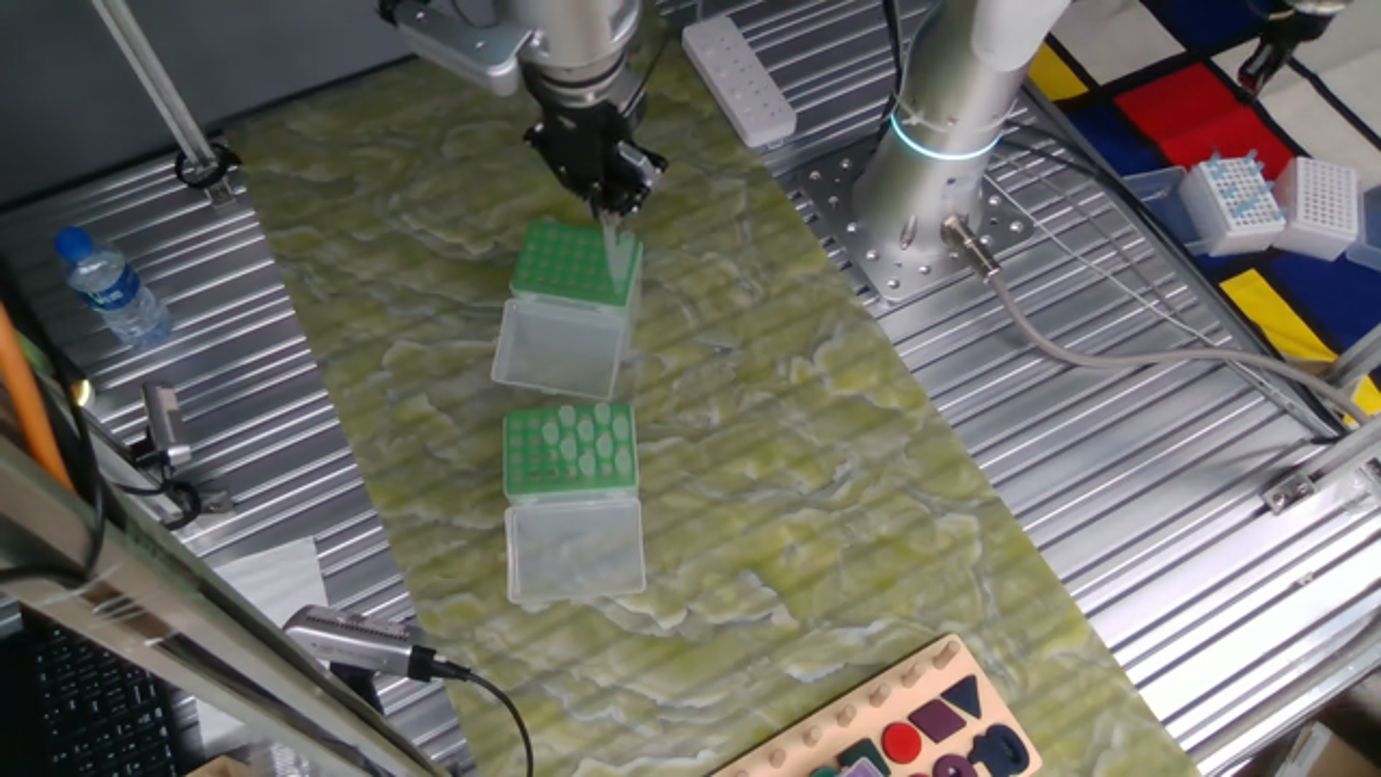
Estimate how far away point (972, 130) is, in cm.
104.1
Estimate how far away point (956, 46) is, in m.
0.955
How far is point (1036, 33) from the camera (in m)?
0.938
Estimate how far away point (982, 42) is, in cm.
92.8
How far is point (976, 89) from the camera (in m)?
0.988
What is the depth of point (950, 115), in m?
1.024
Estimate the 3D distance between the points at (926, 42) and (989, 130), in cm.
12.4
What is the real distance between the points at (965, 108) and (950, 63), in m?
0.057
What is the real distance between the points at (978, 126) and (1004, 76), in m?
0.067
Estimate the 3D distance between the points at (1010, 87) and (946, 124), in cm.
7.1
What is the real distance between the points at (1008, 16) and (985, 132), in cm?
17.4
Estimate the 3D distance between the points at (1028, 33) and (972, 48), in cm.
5.1
